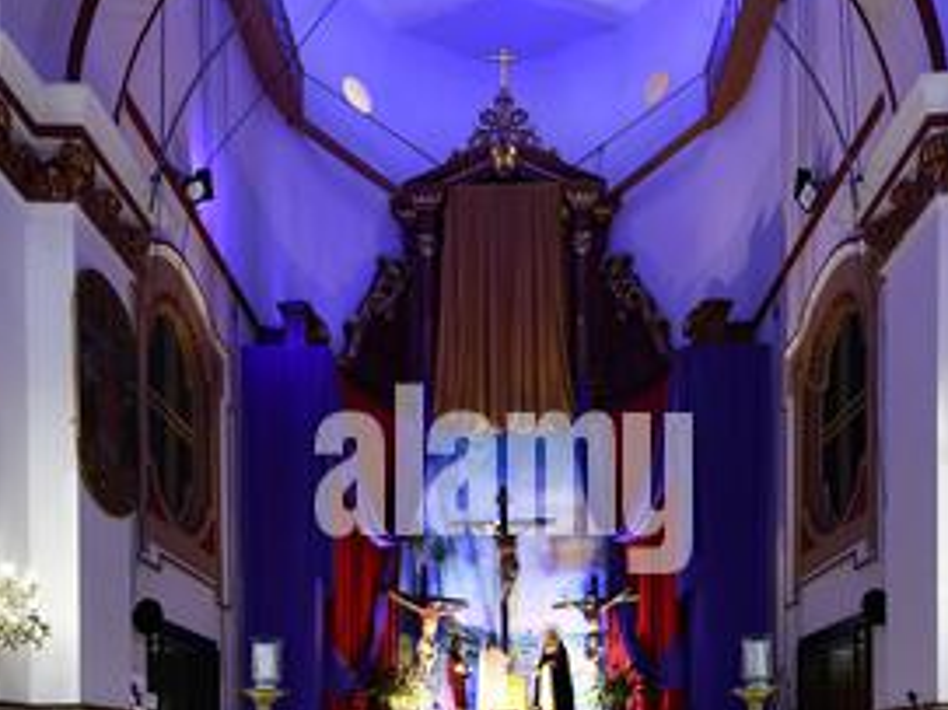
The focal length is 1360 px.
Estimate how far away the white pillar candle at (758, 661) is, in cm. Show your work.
Edge pixels: (757, 636), (756, 686)
True size ≈ 24.9 cm
Size in pixels = √((757 - 756)² + (686 - 636)²) = 50 px
Distance = focal length · true size / size in pixels = 1360 · 24.9 / 50 = 677.3 cm
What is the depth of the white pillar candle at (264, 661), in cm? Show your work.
Edge pixels: (266, 639), (266, 689)
True size ≈ 25.9 cm
Size in pixels = 689 - 639 = 50 px
Distance = focal length · true size / size in pixels = 1360 · 25.9 / 50 = 704.5 cm
